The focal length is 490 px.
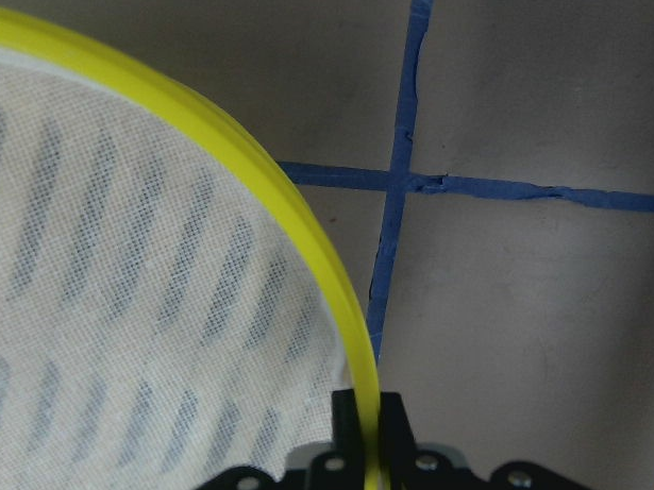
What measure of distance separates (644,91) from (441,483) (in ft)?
0.805

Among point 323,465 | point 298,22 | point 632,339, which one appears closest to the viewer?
point 323,465

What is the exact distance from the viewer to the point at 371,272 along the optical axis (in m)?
0.256

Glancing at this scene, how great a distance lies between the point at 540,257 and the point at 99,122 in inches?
9.06

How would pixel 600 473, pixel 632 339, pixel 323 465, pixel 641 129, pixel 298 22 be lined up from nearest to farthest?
pixel 323 465 < pixel 298 22 < pixel 641 129 < pixel 632 339 < pixel 600 473

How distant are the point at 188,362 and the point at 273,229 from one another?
0.183ft

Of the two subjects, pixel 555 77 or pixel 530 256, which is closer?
pixel 555 77

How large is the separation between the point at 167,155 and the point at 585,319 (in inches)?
10.14

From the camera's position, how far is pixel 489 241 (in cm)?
26.4

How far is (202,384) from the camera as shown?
0.555 feet

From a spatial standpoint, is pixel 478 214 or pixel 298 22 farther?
pixel 478 214

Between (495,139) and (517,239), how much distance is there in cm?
5.7

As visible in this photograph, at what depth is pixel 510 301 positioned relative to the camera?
0.912 ft

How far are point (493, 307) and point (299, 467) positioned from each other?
18.8 cm

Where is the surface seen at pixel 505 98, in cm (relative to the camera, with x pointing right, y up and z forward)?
(8.8, 7.2, 24.3)

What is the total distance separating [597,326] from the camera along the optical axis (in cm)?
29.5

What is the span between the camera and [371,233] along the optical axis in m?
0.250

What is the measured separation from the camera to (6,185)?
0.143 m

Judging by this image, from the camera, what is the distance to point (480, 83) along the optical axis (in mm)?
239

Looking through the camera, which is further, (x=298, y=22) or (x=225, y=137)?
(x=298, y=22)

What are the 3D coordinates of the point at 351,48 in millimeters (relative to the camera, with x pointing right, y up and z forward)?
(11, 89, 223)

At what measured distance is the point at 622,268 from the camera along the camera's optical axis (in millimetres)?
286

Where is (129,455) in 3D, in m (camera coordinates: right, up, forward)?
(-0.070, -0.074, 0.174)
